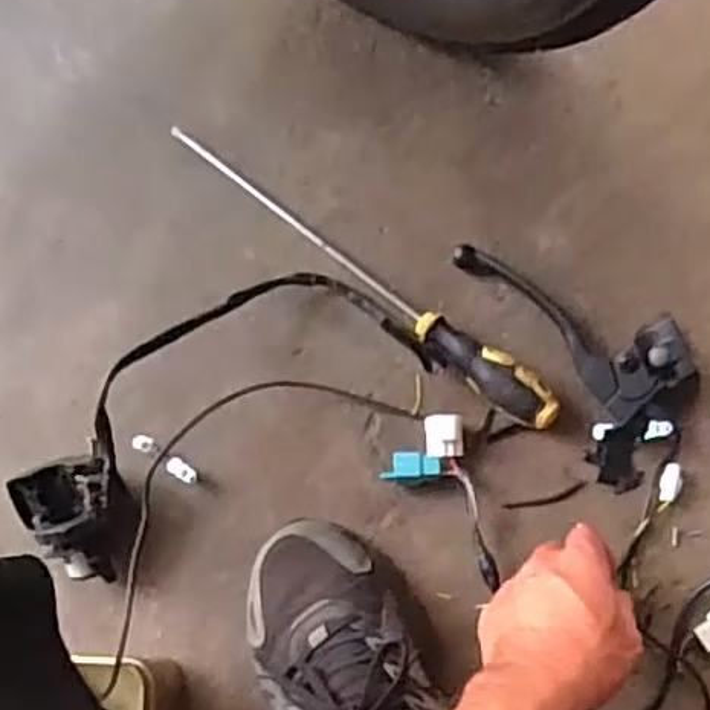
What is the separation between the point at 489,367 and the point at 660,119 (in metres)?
0.229

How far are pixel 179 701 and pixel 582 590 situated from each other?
28.8cm

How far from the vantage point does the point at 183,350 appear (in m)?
0.651

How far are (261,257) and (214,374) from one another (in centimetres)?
9.1

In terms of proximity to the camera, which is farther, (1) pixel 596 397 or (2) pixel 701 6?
(2) pixel 701 6

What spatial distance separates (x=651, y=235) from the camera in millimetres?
629

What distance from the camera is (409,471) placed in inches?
22.92

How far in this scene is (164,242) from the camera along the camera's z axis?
0.681m

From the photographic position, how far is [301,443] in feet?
2.030

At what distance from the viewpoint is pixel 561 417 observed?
1.940 ft

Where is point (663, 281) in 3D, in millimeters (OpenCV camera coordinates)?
(217, -50, 616)

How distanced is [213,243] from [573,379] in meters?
0.277

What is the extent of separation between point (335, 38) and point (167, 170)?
15.9 cm

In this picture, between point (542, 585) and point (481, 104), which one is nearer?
point (542, 585)

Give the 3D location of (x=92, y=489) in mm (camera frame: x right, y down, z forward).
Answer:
(-171, 91, 595)

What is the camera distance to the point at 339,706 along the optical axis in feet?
1.507

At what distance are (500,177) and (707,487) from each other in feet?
0.869

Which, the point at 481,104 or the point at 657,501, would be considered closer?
the point at 657,501

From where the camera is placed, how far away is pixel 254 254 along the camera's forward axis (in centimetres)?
66.5

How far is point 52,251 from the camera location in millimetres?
695

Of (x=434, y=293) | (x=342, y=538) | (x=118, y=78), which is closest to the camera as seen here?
(x=342, y=538)

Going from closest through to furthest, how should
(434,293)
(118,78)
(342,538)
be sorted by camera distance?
(342,538) → (434,293) → (118,78)

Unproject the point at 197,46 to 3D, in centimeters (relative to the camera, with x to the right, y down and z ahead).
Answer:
(-11.4, -22.6, 73.1)
